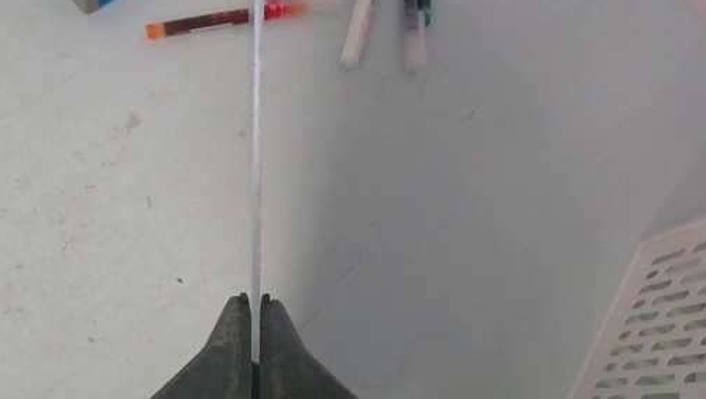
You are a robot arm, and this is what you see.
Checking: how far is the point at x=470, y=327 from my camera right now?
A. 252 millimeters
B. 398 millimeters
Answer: B. 398 millimeters
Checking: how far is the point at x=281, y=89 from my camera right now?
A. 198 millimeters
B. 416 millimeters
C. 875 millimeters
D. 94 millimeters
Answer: B. 416 millimeters
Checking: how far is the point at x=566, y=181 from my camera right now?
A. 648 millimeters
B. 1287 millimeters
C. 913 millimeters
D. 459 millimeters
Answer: D. 459 millimeters
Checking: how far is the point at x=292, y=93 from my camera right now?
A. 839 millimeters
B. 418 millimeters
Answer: B. 418 millimeters
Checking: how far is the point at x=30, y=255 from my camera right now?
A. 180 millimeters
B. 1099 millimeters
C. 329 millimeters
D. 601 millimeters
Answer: C. 329 millimeters
